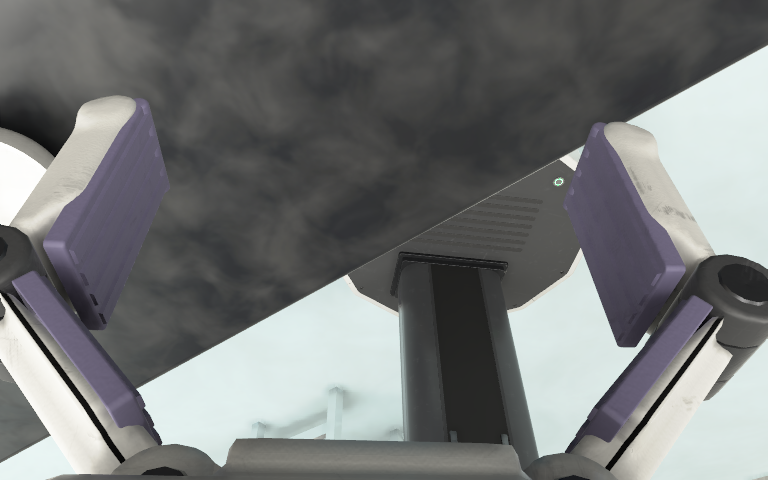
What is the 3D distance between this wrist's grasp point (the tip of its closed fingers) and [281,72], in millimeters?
229

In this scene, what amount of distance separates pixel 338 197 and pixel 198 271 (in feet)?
0.44

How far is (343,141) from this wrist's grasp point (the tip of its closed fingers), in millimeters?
245

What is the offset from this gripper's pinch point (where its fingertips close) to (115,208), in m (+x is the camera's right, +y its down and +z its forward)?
(-0.048, 0.014, -0.025)

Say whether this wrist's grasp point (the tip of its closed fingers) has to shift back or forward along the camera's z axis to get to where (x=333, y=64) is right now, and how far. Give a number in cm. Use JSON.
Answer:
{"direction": "forward", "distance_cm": 20.4}

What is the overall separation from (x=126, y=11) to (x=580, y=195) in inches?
11.26

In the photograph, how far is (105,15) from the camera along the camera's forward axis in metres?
0.32

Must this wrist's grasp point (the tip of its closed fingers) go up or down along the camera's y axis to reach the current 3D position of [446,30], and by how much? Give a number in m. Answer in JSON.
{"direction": "up", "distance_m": 0.098}

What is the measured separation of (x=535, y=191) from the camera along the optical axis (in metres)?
1.12

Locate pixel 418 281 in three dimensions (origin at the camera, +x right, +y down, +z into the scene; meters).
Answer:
(0.071, 0.085, 1.184)

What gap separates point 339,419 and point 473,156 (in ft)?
5.61

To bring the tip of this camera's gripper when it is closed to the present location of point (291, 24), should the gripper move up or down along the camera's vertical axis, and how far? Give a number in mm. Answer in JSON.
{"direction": "up", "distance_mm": 100}

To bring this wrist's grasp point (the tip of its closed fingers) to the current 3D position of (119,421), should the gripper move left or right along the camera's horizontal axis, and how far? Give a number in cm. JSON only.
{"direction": "left", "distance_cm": 3.2}

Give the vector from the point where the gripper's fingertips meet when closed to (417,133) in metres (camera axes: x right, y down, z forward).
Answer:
(0.024, -0.048, 0.237)

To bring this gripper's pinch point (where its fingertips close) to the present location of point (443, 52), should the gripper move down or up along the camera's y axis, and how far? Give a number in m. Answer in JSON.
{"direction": "up", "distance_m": 0.088}

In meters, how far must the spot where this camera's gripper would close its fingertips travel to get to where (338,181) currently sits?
0.26

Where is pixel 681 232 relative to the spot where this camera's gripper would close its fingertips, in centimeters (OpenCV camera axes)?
(5.6, 1.9, -3.2)

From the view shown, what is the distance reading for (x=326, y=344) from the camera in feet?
6.09

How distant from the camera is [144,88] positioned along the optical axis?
0.35 metres

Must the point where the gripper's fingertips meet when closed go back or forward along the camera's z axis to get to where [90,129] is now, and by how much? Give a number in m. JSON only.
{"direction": "back", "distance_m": 0.022}
